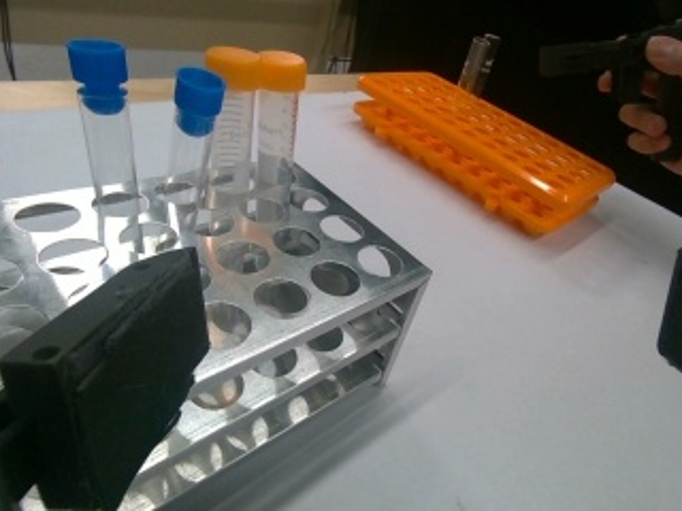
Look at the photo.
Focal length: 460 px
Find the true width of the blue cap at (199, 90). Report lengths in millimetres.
about 15 millimetres
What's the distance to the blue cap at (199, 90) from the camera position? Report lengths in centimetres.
about 15.3 centimetres
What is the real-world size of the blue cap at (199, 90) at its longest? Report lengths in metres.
about 0.022 metres
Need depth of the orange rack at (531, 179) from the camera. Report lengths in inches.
about 14.6 inches
